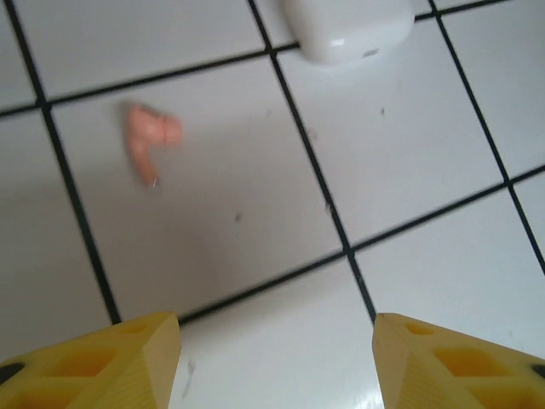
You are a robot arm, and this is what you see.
Distance of the salmon-pink earbud at x=150, y=141 from the lens?
(A) 13.9 centimetres
(B) 64.3 centimetres
(C) 29.9 centimetres
(D) 6.4 centimetres
Answer: A
Quick one: how much further out is point x=467, y=66 than the closed white charging case at x=349, y=31?
(A) 3.3 centimetres
(B) 9.9 centimetres
(C) 4.7 centimetres
(D) 6.8 centimetres
Answer: A
Looking at this photo, what's the depth of point x=341, y=128?
(A) 8.7 centimetres
(B) 16.1 centimetres
Answer: B
How do point x=524, y=18 and point x=205, y=27 compare, which is closer to the camera?
(A) point x=524, y=18
(B) point x=205, y=27
Answer: B
Guess how far point x=407, y=234 is from the lens.
(A) 34.7 centimetres
(B) 16.0 centimetres
(C) 7.4 centimetres
Answer: B
